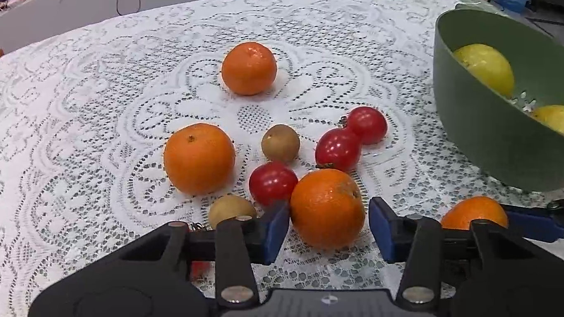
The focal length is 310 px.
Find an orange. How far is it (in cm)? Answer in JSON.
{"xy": [199, 154], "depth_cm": 17.2}
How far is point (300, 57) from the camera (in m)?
0.320
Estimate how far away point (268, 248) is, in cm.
10.0
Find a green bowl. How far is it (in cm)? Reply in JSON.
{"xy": [519, 151], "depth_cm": 16.8}
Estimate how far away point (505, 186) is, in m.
0.216
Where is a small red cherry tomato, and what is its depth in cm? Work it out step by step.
Location: (367, 122)
Opposite edges: (352, 110), (382, 138)
Span in the image = √((382 - 352)² + (138 - 110)²) = 41 px
Real span ≈ 3.0 cm
Depth = focal length · real span / span in the image = 310 · 3.0 / 41 = 22.7 cm
